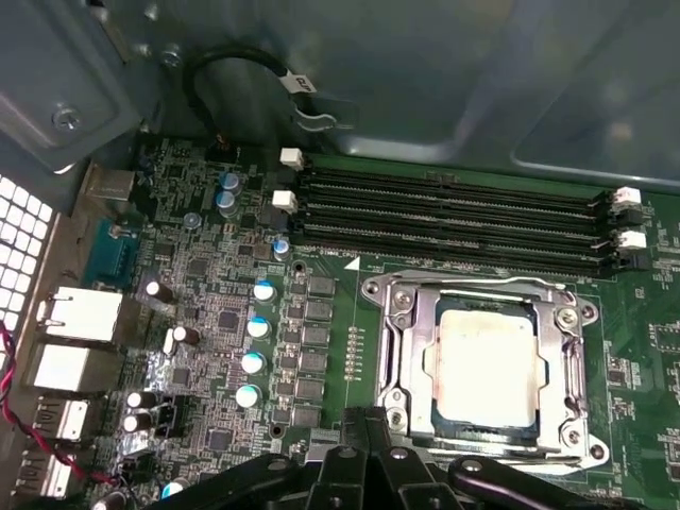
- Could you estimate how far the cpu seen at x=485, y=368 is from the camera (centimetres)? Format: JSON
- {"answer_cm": 16.7}
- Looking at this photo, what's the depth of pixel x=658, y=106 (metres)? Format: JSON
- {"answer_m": 0.153}
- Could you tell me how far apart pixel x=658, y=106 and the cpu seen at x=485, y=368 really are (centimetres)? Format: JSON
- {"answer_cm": 11.6}
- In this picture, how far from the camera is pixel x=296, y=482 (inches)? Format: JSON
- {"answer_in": 3.9}
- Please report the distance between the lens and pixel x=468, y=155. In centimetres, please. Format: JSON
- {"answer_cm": 19.4}
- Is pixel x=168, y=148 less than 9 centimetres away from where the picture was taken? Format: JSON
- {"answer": false}
